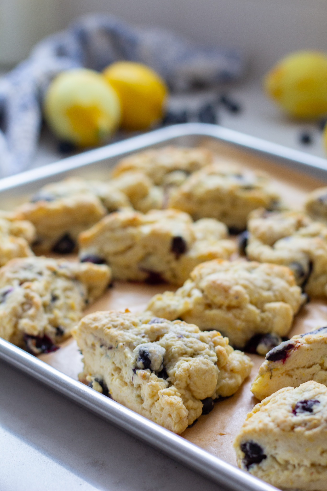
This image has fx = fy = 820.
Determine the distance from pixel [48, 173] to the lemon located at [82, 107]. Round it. 10 cm
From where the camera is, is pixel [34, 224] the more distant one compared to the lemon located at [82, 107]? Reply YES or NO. NO
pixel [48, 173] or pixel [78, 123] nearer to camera pixel [48, 173]
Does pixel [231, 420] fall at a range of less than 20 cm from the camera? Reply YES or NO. NO
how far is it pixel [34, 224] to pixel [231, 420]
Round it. 20 cm
